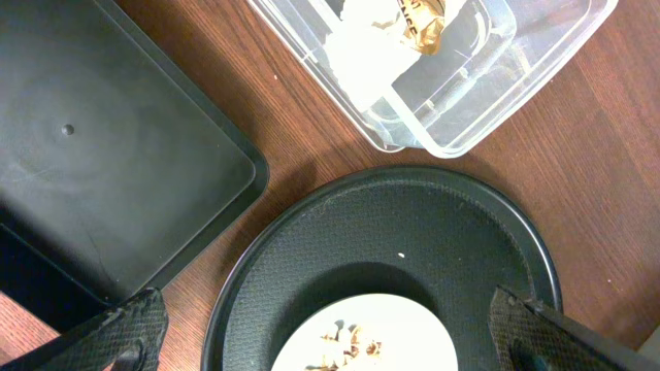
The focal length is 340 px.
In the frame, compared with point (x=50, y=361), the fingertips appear higher.
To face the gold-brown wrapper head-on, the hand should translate 7 centimetres to the right and 8 centimetres up.
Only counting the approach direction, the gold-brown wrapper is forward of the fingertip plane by 23 centimetres.
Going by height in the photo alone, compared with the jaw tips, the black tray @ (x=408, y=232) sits higher.
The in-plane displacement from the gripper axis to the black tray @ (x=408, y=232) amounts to 8 centimetres to the right and 11 centimetres down.
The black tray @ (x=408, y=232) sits 32 centimetres from the camera.
